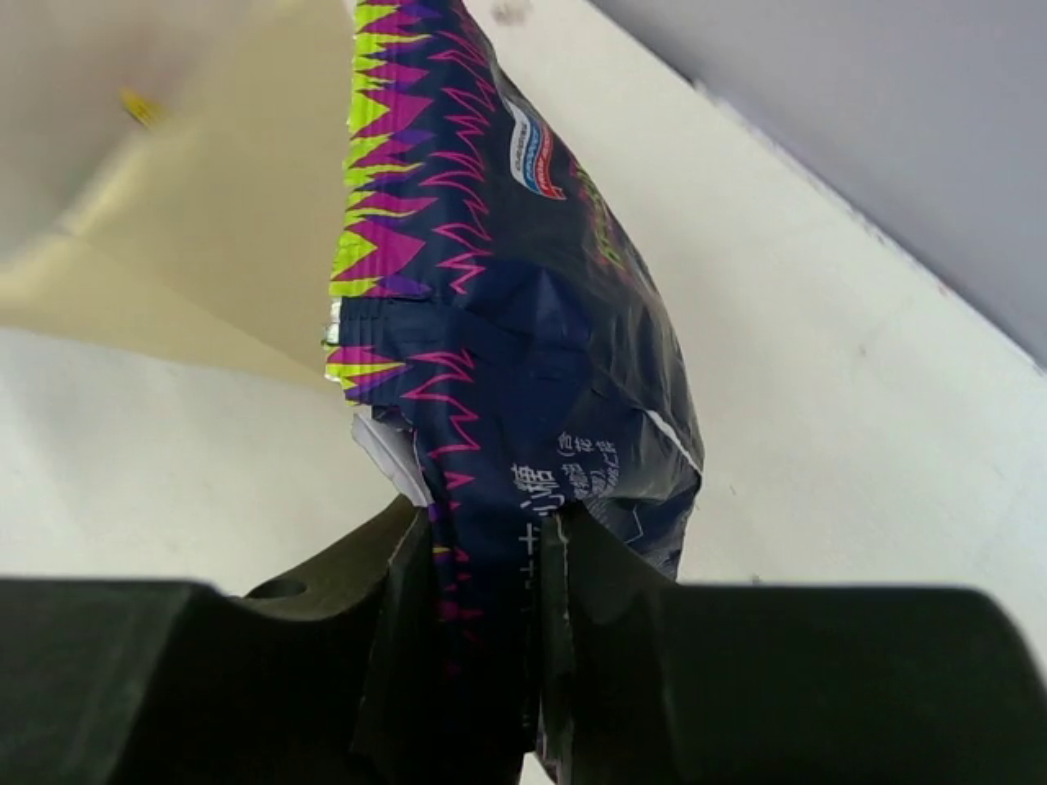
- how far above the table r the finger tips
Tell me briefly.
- The drop is 25.8 centimeters.
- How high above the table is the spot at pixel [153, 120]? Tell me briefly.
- Its height is 11.1 centimeters.
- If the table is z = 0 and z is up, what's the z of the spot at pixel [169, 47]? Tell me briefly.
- It's 14.0 centimeters up.
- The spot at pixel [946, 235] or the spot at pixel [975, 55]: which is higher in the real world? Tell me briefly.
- The spot at pixel [975, 55] is higher.
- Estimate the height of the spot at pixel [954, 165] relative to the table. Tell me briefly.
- It's 7.5 centimeters up.
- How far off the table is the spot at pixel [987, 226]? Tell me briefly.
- It's 5.5 centimeters up.
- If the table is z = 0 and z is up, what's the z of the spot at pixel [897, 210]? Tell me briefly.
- Its height is 1.9 centimeters.
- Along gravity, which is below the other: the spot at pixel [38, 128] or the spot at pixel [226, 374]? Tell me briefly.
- It's the spot at pixel [226, 374].
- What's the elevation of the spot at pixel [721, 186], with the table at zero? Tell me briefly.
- It's 0.0 centimeters up.
